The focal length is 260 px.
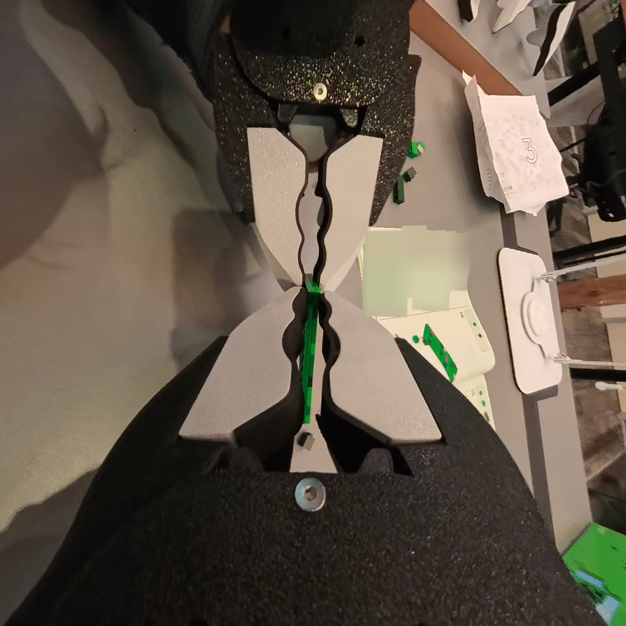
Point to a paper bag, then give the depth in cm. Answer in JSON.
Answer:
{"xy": [518, 159], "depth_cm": 37.9}

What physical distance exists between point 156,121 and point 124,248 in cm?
9.7

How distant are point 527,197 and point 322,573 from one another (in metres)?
0.515

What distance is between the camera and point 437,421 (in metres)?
0.067

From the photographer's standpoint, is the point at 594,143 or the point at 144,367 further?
the point at 594,143

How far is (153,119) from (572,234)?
11.957 feet

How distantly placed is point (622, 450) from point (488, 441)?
4.005 m

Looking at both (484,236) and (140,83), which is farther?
(484,236)

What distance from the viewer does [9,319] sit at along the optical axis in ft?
0.453

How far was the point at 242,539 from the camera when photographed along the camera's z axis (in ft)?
0.143

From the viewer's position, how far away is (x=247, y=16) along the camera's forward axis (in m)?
0.100

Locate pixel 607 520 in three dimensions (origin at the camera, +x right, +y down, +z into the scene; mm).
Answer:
(2257, 1590, 2013)

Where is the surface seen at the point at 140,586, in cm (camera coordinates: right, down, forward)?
(-2.6, 4.1, 3.9)

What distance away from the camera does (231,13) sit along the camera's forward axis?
99 mm

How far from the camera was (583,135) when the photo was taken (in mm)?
2925

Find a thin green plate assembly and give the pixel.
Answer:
(309,355)

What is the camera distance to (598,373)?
1157mm

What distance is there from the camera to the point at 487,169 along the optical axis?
36.5 cm

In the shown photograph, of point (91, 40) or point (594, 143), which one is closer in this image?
point (91, 40)
